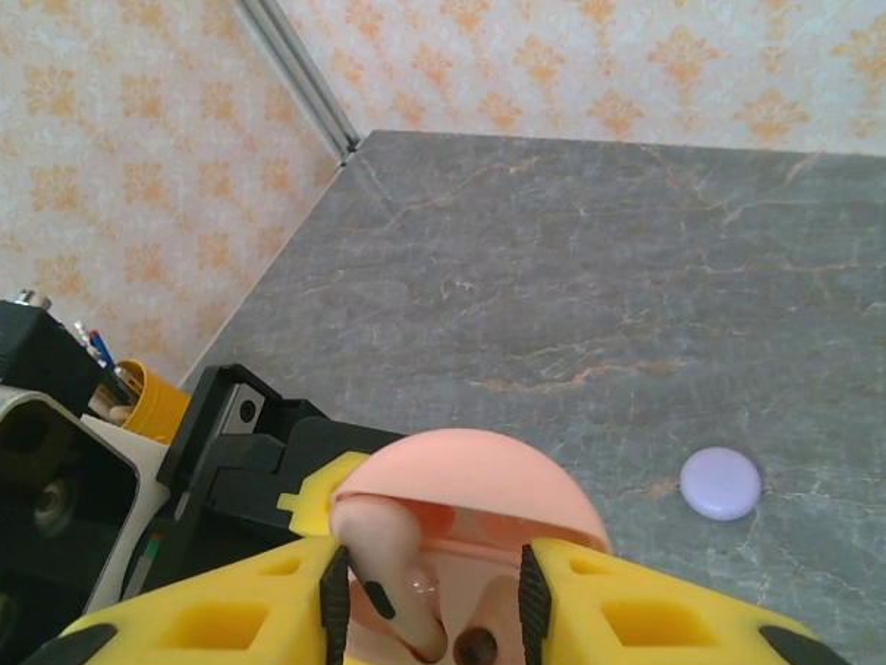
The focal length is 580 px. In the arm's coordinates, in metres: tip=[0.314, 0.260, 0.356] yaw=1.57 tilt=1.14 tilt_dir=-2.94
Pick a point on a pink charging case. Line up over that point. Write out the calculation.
Pink charging case: pixel (465, 470)
Spot straight below the gripper: (460, 580)
Offset right in the image ≈ 0.008 m
Offset up in the image ≈ 0.013 m
Image right, in the arm's axes = (cos(yaw), sin(yaw)) = (cos(1.57), sin(1.57)) = (0.001, 1.000)
Image up, in the arm's axes = (-sin(yaw), cos(yaw)) = (-1.000, 0.001)
Move = offset right × image right + offset up × image up = 0.008 × (0.001, 1.000) + 0.013 × (-1.000, 0.001) = (-0.013, 0.008) m
New position = tip + move = (0.314, 0.260) + (-0.013, 0.008) = (0.301, 0.268) m
Distance to move = √((-0.013)² + 0.008²) = 0.015 m
Lined up before moving (within 0.02 m)? 0.015 < 0.02, so yes
